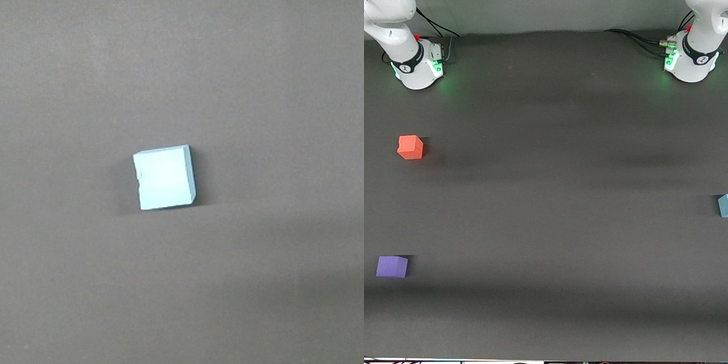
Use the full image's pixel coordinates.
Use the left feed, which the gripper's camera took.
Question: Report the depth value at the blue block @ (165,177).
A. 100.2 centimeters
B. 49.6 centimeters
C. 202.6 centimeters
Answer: B.

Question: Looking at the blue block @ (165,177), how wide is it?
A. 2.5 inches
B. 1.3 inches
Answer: A.

